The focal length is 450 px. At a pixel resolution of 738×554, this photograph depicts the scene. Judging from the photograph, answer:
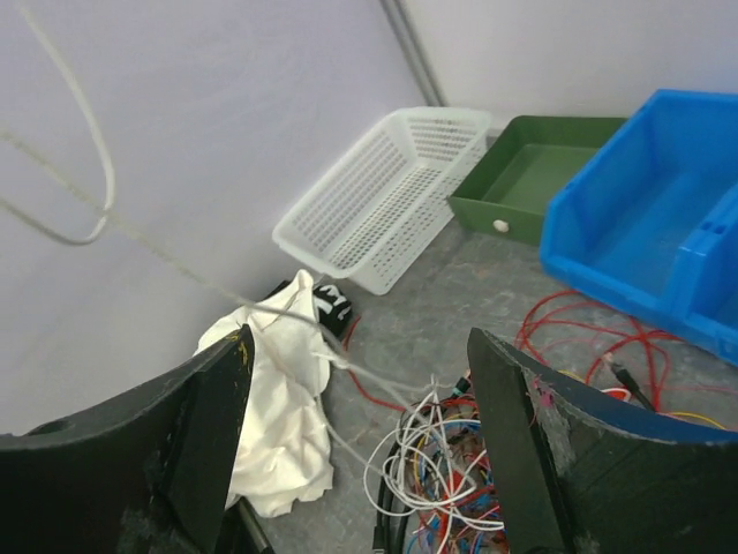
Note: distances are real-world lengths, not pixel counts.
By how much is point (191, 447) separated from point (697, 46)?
25.43 inches

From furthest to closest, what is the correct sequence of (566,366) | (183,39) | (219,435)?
1. (183,39)
2. (566,366)
3. (219,435)

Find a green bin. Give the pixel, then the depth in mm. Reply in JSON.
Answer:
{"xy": [525, 173], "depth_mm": 714}

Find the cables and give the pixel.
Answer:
(460, 485)

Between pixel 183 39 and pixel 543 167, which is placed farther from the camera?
pixel 543 167

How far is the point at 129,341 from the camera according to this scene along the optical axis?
2.384ft

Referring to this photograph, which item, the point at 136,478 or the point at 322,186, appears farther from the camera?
the point at 322,186

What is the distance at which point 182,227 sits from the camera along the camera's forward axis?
2.339 ft

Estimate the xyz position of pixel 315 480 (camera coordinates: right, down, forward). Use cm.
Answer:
(-6.0, 23.4, 52.0)

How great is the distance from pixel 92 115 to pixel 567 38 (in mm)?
646

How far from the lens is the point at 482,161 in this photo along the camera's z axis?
69.5 centimetres

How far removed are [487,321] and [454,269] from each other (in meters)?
0.11

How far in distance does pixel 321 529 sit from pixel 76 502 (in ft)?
1.72

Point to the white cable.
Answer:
[361,371]

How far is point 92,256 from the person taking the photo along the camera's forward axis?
2.143 feet

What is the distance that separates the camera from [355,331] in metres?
0.68

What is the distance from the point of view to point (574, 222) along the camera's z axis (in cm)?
52.3

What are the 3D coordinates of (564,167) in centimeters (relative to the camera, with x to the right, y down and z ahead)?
(29.9, -16.7, 67.8)

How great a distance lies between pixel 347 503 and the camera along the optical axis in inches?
20.38

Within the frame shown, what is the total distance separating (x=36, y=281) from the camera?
62.2 cm
